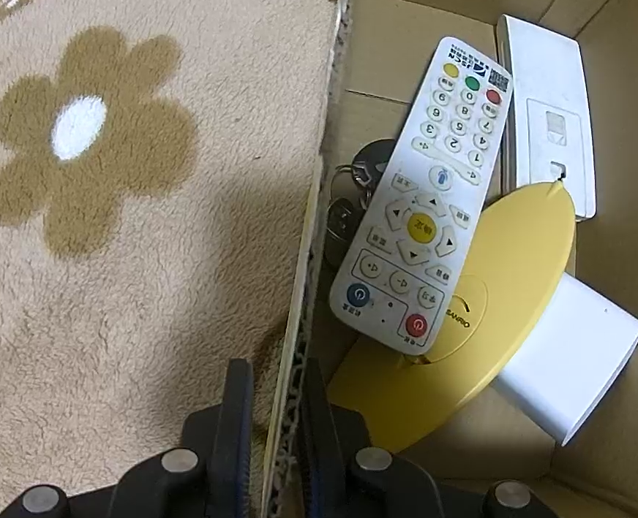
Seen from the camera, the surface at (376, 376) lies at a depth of 15.6 centimeters.
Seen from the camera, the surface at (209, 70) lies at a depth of 20.3 centimeters.
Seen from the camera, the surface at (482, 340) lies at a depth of 15.1 centimeters.
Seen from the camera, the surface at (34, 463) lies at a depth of 15.8 centimeters.
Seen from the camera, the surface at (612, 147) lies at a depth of 18.1 centimeters.
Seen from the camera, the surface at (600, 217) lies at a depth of 18.8 centimeters.
